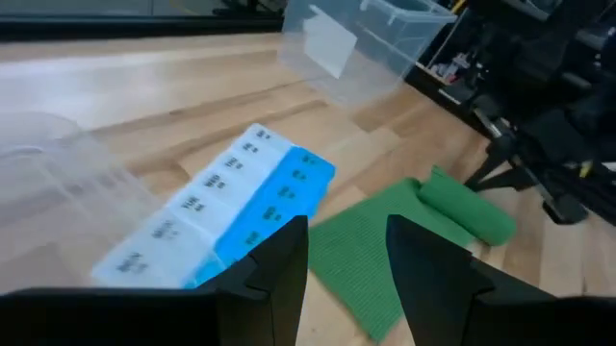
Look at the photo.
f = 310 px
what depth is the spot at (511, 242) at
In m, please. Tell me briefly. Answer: The spot at (511, 242) appears at a camera distance of 0.384m.
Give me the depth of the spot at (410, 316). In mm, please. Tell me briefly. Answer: From the viewpoint of this photo, the spot at (410, 316) is 85mm away.
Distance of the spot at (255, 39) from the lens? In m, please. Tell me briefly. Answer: Looking through the camera, the spot at (255, 39) is about 0.524m away.
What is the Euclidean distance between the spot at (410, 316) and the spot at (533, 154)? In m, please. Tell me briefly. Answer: Measured point to point, the spot at (410, 316) and the spot at (533, 154) are 0.369m apart.
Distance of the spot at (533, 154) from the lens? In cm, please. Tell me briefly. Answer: The spot at (533, 154) is at a depth of 36.3cm.
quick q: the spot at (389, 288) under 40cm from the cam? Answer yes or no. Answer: yes
